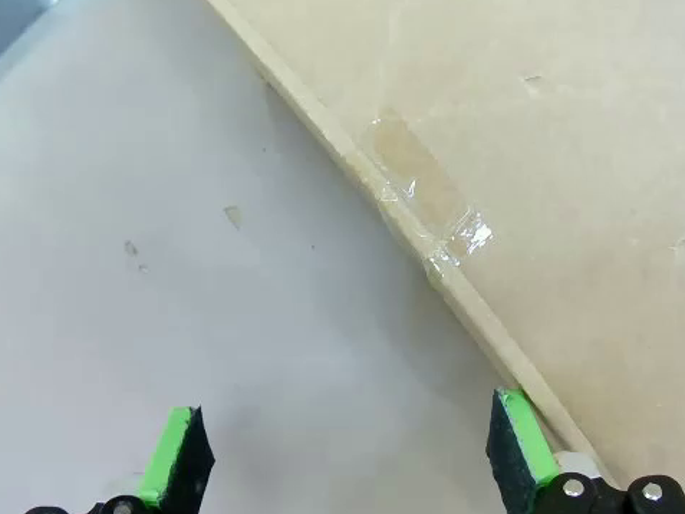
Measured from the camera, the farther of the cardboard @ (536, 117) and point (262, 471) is point (262, 471).
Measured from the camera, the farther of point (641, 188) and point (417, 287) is point (417, 287).
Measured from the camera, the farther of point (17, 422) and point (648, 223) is point (17, 422).
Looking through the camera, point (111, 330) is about 254 mm away.
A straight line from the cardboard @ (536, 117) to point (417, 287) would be 130 mm long.
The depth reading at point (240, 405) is 241 mm.
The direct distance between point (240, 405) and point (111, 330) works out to 81 mm.
